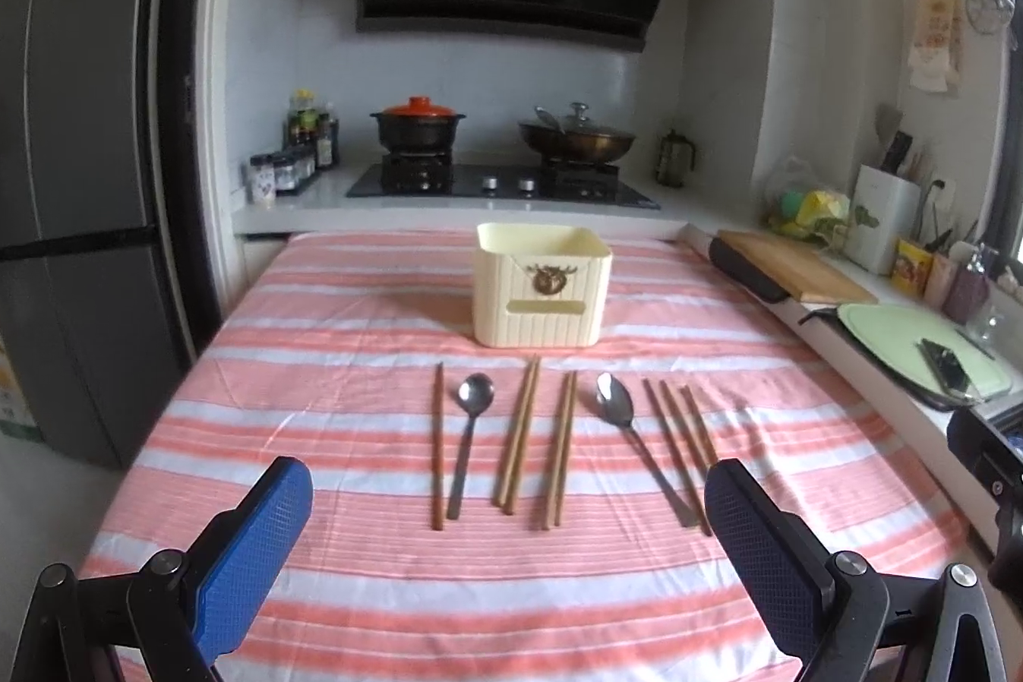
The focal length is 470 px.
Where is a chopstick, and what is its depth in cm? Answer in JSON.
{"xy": [440, 378], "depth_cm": 51.1}
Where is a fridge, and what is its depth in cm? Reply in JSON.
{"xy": [115, 358], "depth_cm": 91.0}
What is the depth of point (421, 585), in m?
0.289
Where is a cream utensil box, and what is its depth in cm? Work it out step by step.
Position in the image: (541, 279)
Opposite edges: (474, 284), (607, 288)
Span in the image = √((607 - 474)² + (288 - 284)²) = 133 px
Actual span ≈ 15.9 cm
Depth = focal length × actual span / span in the image = 470 × 15.9 / 133 = 56.2 cm
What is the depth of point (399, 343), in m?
0.567
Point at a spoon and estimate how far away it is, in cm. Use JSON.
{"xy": [613, 396], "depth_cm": 47.9}
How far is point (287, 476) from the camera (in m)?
0.098
